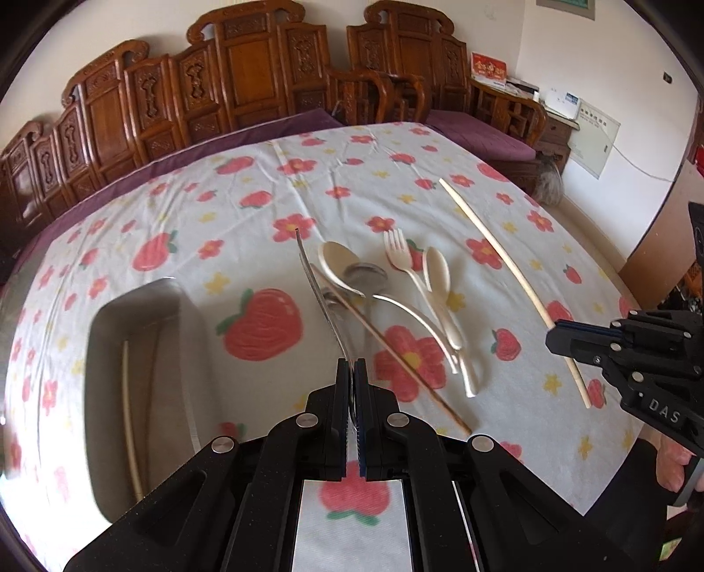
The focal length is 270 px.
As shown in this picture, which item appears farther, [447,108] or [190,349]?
[447,108]

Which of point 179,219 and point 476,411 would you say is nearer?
point 476,411

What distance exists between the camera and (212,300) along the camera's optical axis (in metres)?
0.259

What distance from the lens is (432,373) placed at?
0.215 m

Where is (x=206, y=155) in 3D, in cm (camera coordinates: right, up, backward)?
(-51.8, 51.3, -76.7)

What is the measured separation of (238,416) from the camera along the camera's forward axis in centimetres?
19.1

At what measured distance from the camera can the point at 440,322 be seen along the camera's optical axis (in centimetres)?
23.6

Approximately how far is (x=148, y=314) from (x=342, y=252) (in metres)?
0.215

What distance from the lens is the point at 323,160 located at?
17.45 inches

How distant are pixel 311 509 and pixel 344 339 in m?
0.145

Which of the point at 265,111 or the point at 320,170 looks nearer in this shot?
the point at 320,170

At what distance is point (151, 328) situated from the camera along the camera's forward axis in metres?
0.232

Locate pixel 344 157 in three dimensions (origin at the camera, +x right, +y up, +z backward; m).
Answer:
(-0.014, 0.262, -0.451)

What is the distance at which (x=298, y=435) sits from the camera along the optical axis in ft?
0.233

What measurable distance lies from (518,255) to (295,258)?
0.929ft

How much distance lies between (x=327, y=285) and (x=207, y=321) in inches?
4.98

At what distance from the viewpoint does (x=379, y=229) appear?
32.3 cm
